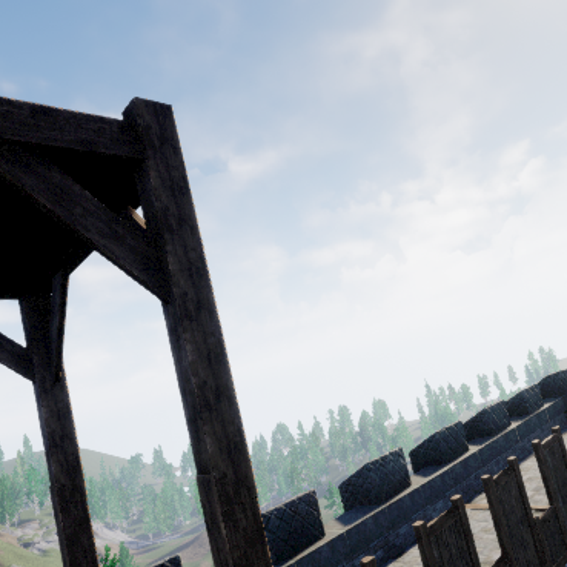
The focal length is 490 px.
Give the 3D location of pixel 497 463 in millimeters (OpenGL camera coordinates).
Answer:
(6506, -5502, -13794)

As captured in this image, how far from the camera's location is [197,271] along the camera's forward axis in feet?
13.3

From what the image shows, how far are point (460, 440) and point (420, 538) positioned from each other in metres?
8.12

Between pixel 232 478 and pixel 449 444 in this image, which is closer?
pixel 232 478

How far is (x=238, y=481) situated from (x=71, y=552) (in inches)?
156

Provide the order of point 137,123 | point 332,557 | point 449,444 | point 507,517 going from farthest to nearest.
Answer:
point 449,444, point 332,557, point 507,517, point 137,123

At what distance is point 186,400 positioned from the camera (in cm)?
385

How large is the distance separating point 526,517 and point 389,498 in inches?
153

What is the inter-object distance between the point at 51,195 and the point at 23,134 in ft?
1.39

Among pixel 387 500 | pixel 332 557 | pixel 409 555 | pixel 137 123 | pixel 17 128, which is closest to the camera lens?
pixel 17 128

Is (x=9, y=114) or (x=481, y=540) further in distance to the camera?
(x=481, y=540)

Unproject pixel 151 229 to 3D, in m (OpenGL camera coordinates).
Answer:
(-1.00, 0.40, -4.13)

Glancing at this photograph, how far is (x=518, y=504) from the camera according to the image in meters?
7.73

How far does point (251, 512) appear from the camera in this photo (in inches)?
145

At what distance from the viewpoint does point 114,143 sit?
13.2 ft

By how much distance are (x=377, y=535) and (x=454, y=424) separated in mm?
4603

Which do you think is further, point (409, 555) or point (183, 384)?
point (409, 555)

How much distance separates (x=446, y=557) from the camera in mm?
6350

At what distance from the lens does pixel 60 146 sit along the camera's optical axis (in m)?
3.78

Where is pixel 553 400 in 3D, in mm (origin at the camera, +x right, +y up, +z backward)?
(10751, -4685, -17818)

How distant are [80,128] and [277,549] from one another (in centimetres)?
817

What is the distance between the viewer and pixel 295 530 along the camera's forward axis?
9458mm

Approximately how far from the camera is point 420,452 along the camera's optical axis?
528 inches
